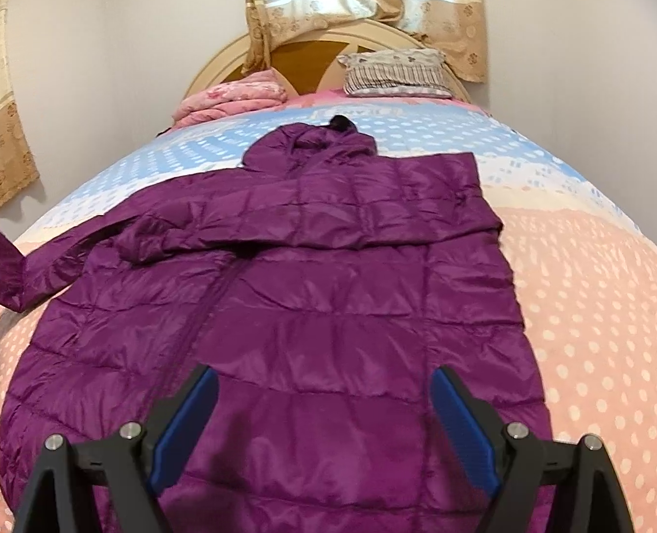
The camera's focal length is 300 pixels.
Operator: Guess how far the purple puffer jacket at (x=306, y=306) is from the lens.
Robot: 19.1 centimeters
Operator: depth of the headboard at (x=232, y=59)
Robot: 152.7 centimeters
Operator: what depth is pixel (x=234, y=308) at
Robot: 19.3 centimeters
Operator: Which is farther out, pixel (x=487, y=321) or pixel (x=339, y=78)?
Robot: Pixel (x=339, y=78)
